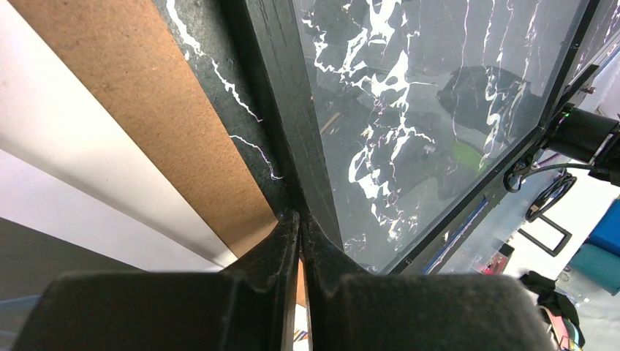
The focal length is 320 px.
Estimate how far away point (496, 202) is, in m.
0.468
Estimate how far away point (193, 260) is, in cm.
13.1
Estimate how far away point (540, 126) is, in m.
0.394
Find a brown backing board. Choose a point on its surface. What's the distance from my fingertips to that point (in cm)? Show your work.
Where the fingertips would meet: pixel (299, 216), depth ≈ 14.9 cm
Brown backing board: pixel (108, 36), depth ≈ 7.7 cm
Forward = object depth − fingertip depth = 7.7 − 14.9 = -7.2 cm
Right of the fingertips ≈ -4.6 cm
Down from the fingertips ≈ -5.3 cm
Total distance = √(forward² + right² + down²) = √((-7.2)² + (-4.6)² + (-5.3)²) = 10.1 cm
